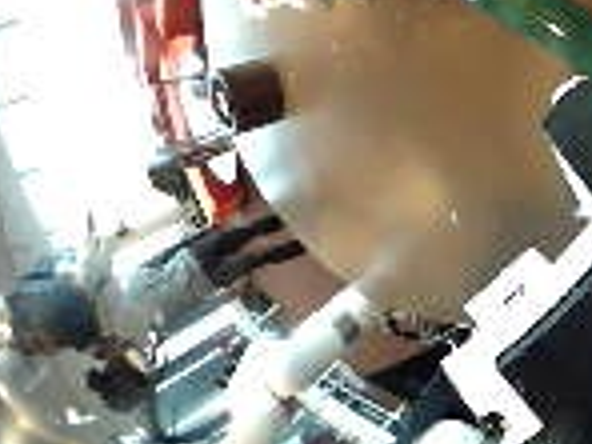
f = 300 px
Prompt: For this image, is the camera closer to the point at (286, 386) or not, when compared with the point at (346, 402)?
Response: Yes.

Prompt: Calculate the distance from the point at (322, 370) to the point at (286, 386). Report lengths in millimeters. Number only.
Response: 74

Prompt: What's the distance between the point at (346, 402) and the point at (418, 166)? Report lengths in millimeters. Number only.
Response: 5026

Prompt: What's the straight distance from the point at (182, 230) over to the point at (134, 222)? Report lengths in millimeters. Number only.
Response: 864

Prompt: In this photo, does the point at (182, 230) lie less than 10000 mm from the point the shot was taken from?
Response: Yes.

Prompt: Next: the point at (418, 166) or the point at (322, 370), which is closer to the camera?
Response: point at (418, 166)

